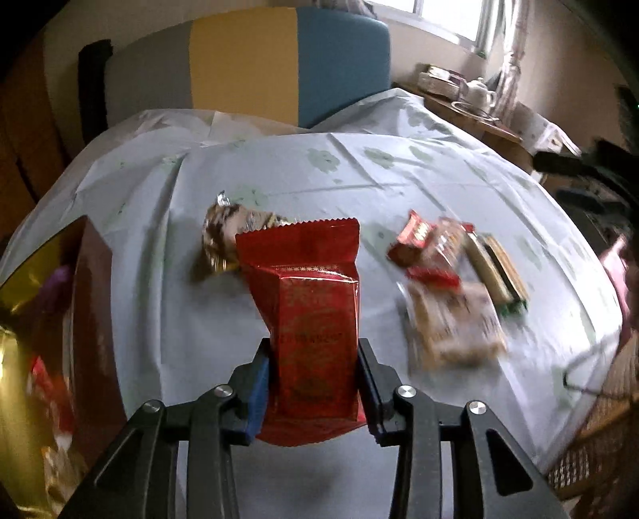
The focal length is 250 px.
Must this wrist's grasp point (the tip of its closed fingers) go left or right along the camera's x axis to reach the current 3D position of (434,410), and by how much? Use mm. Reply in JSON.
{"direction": "right", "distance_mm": 38}

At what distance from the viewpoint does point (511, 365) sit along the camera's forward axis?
0.155 m

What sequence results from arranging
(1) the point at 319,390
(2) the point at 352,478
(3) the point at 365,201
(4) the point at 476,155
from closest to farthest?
(1) the point at 319,390 < (2) the point at 352,478 < (3) the point at 365,201 < (4) the point at 476,155

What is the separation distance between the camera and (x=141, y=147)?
38.2 cm

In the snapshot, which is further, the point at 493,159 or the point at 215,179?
the point at 493,159

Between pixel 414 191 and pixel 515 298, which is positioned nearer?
pixel 515 298

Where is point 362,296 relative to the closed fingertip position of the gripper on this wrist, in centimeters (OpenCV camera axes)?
(3.9, -2.1, 6.1)

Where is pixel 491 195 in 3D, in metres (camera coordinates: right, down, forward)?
(0.309, -0.145, 0.325)

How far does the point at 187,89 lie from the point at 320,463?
0.999 m

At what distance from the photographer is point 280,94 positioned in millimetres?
681

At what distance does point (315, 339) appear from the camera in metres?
0.097

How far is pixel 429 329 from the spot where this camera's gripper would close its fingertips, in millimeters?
87

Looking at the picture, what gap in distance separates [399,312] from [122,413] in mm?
219

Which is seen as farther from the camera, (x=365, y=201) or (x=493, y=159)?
(x=493, y=159)

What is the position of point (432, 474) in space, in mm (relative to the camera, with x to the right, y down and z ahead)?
(28, 46, 39)

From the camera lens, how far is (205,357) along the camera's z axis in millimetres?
149

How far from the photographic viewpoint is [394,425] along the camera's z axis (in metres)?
0.063

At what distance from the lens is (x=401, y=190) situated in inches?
11.45

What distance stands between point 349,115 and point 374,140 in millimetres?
512

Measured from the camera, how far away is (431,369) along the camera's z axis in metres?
0.155

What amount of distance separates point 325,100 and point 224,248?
846 millimetres

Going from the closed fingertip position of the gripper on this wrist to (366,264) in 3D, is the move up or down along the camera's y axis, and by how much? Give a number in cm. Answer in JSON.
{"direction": "up", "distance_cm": 4.8}

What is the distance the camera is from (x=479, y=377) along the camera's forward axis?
15.0 cm

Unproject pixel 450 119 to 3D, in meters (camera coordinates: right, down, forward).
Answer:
(0.532, -0.621, 0.692)

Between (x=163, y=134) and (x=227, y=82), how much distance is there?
14.46 inches

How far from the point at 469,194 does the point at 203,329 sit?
0.396 m

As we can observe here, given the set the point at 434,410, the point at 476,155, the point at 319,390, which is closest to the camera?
the point at 434,410
